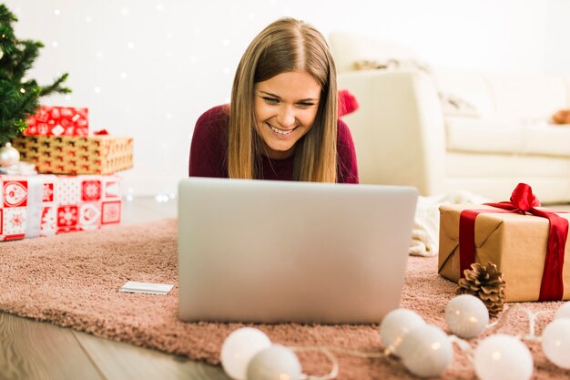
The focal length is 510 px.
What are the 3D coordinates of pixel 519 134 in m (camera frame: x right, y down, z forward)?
(1.24, -0.29, 2.71)

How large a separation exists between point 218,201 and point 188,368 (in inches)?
9.7

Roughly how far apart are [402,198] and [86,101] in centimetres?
231

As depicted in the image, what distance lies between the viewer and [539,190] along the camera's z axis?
2879mm

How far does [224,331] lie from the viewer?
0.83 meters

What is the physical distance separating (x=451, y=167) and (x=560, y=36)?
9.23 feet

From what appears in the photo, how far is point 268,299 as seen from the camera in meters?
0.84

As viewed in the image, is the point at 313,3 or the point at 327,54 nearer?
the point at 327,54

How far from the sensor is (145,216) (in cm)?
219

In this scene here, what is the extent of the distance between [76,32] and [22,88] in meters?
1.05

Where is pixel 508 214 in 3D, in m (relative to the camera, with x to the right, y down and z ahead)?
(0.51, 0.06, 1.18)

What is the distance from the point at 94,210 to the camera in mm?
1841

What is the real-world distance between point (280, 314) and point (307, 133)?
0.59m

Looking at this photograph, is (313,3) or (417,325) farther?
(313,3)

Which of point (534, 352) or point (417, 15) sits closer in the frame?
point (534, 352)

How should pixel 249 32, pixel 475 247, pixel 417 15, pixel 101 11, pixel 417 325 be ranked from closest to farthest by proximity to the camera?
1. pixel 417 325
2. pixel 475 247
3. pixel 101 11
4. pixel 249 32
5. pixel 417 15

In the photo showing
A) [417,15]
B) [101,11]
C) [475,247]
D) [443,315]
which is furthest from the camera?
[417,15]

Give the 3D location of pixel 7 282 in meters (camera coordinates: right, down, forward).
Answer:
(-0.60, 0.20, 1.12)

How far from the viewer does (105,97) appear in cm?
272

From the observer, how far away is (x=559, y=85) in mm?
3707

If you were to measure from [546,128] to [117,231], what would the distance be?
7.65ft

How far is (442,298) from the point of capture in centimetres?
113

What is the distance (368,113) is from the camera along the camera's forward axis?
2.66 m
